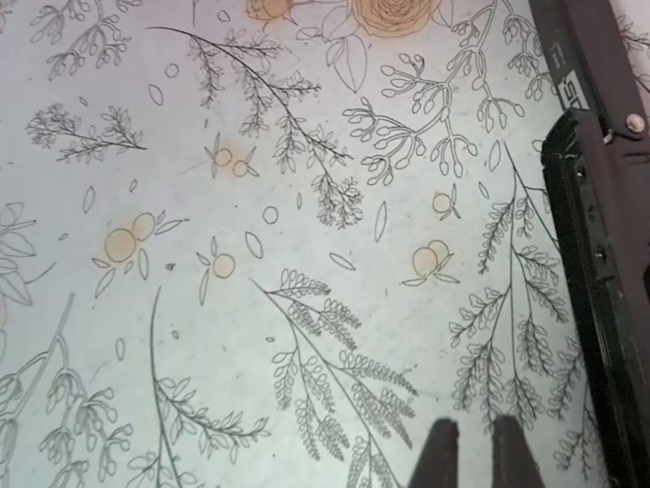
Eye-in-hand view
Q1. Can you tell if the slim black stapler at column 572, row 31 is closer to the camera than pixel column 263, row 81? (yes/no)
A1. yes

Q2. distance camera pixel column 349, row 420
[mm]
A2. 177 mm

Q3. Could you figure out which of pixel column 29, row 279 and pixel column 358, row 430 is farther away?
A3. pixel column 29, row 279

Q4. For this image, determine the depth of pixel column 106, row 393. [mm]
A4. 209 mm

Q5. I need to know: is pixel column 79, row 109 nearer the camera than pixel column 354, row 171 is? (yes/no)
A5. no

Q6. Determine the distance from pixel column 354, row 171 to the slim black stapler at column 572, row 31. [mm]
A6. 93 mm

